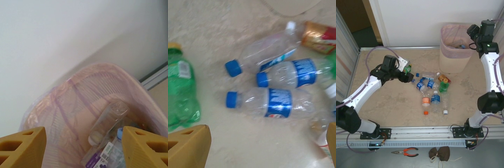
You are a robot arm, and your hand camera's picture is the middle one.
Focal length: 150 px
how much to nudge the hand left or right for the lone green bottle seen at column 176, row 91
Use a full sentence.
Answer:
Laterally, the lone green bottle seen at column 176, row 91 lies away from the gripper tips by 14.0 cm to the left.
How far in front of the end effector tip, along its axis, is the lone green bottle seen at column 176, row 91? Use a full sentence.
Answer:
The approach-axis offset between the TCP and the lone green bottle seen at column 176, row 91 is 12.2 cm.
